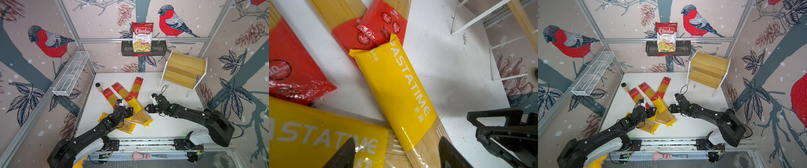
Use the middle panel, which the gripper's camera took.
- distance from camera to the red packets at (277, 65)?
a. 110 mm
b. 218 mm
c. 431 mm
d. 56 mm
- a.
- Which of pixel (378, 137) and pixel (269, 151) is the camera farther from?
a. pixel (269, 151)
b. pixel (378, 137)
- b.
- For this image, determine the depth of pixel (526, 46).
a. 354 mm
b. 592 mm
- b.
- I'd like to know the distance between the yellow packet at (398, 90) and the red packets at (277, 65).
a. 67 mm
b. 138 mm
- b.
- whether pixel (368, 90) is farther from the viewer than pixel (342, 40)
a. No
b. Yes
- b.
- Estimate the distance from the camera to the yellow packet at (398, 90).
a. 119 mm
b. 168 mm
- b.
